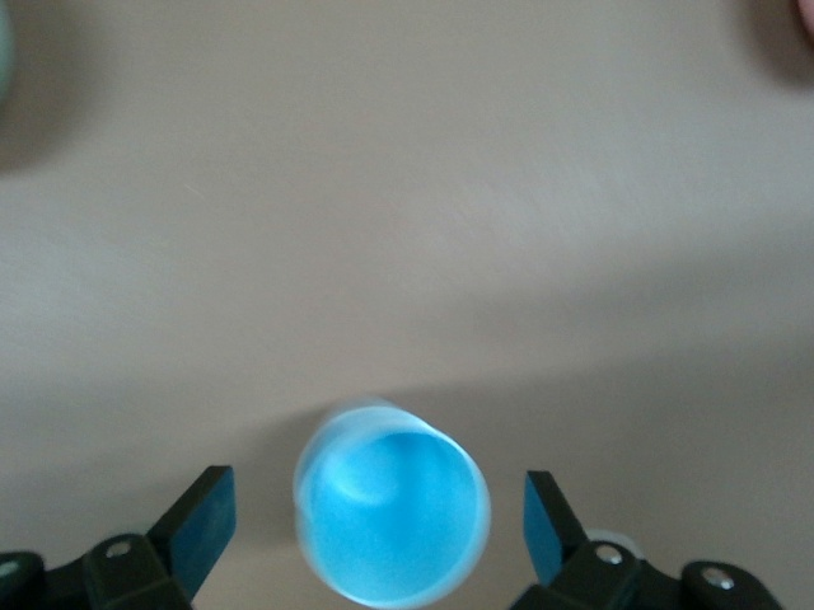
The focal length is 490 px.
<question>Up or down from the gripper's aim in the wrist cam: how far to the blue cup at x=391, y=498?</question>
<answer>Down by 6.8 centimetres.</answer>
<question>What's the forward offset of the blue cup at x=391, y=498 from the fingertips along the tool axis?</question>
<answer>About 13.8 centimetres.</answer>
